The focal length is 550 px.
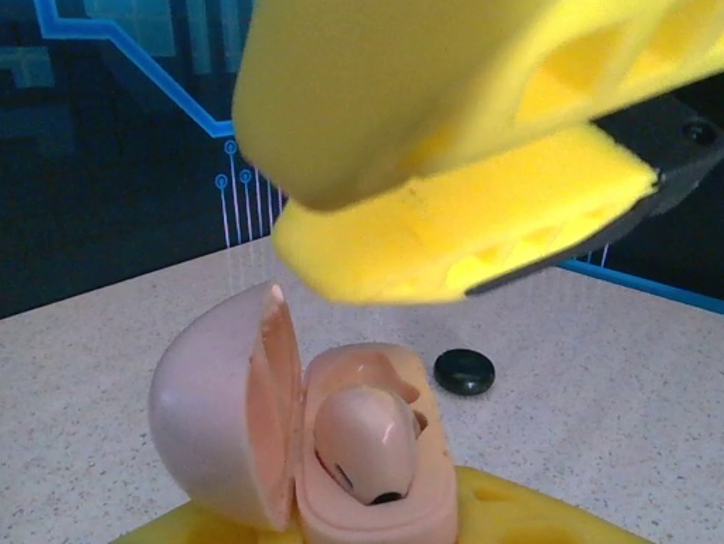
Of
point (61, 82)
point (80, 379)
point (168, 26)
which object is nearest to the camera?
point (80, 379)

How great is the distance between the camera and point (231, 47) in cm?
65.2

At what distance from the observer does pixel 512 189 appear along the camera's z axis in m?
0.087

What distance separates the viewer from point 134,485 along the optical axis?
0.337m

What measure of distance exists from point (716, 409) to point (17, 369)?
1.842 ft

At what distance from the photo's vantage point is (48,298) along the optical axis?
0.562m

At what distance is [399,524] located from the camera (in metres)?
0.059

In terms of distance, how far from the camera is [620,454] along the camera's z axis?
1.198ft

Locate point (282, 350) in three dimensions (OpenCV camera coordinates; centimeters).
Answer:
(-1.3, 1.2, 8.7)

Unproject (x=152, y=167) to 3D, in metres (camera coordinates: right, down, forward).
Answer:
(-0.231, -0.116, 0.616)

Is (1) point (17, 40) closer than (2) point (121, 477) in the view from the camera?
No

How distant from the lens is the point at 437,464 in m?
0.068

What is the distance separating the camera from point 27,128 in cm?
51.4

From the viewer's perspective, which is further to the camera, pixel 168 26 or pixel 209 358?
pixel 168 26

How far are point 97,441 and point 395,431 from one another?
37.2 centimetres

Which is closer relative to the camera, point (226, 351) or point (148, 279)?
point (226, 351)

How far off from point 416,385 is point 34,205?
55.9 centimetres

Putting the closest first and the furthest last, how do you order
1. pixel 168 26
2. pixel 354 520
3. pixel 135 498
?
1. pixel 354 520
2. pixel 135 498
3. pixel 168 26

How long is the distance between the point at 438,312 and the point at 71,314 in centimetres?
36.3

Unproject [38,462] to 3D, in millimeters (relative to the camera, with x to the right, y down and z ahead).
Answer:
(-210, 124, 353)

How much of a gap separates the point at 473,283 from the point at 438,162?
0.159ft

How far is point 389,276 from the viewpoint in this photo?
0.263ft

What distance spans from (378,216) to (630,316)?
54.5cm
